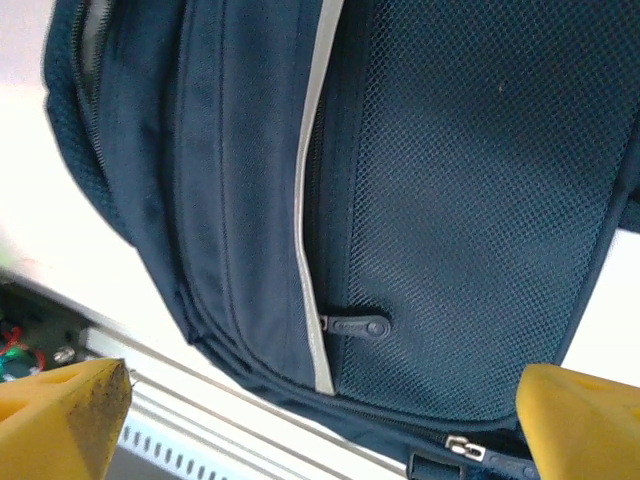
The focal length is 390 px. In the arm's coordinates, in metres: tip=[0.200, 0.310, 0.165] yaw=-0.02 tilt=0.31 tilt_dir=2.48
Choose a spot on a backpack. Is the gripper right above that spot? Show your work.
Backpack: pixel (370, 197)
Spot straight below the gripper: (366, 274)
Gap right in the picture ≈ 0.000 m
Gap up in the picture ≈ 0.032 m
Picture right, in the arm's axes = (cos(yaw), sin(yaw)) = (cos(-0.02), sin(-0.02)) = (1.000, -0.020)
Picture up, in the arm's axes = (-sin(yaw), cos(yaw)) = (0.020, 1.000)
Move = gap right × picture right + gap up × picture up = 0.000 × (1.000, -0.020) + 0.032 × (0.020, 1.000) = (0.001, 0.032) m
Target = tip + move = (0.200, 0.310) + (0.001, 0.032) = (0.201, 0.342) m
Length of the move = √(0.001² + 0.032²) = 0.032 m
Lined up (within 0.02 m)? 0.032 ≥ 0.02, so no
